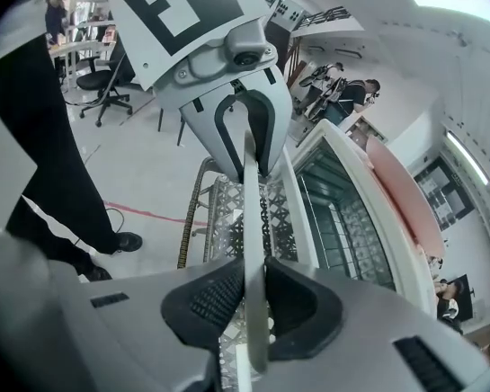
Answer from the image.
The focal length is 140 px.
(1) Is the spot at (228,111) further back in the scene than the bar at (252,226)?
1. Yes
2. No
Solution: 1.
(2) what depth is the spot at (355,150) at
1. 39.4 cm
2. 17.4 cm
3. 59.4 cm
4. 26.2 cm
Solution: 2.
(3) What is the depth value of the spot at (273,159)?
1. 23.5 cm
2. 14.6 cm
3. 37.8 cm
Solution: 2.
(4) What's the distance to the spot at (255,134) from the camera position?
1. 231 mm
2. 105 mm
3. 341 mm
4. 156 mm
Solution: 4.
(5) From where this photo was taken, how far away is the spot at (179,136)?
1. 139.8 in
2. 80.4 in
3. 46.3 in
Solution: 3.
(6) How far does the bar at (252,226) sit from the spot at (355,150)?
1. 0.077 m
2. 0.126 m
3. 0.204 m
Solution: 3.
